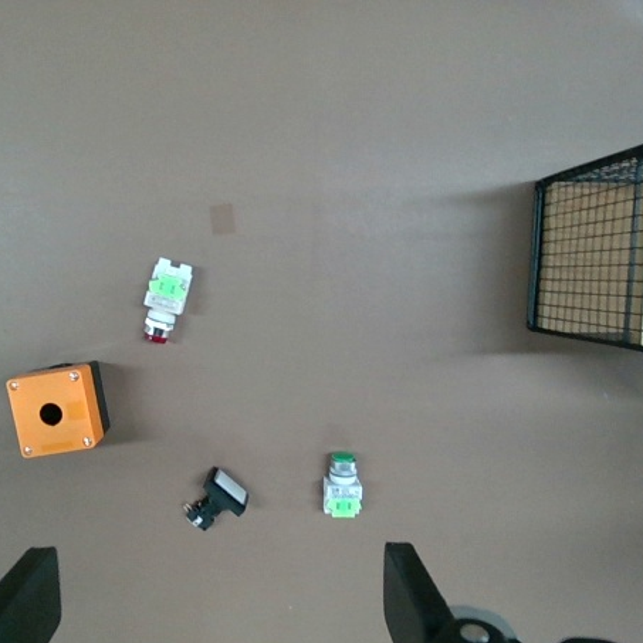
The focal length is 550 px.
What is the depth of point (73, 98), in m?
0.543
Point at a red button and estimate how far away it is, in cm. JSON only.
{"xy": [168, 297], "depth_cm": 54.5}
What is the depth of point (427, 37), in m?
0.544
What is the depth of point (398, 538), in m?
0.613
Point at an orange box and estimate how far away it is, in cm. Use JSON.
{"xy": [58, 409], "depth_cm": 53.1}
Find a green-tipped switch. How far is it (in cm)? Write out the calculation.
Position in the image: (341, 487)
Endpoints: (342, 452), (342, 517)
Size in the image = 517 - 452 = 65 px
Actual size ≈ 6.8 cm
Depth = focal length * actual size / size in the image = 550 * 6.8 / 65 = 57.5 cm
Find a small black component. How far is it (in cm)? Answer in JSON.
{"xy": [216, 497], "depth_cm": 56.8}
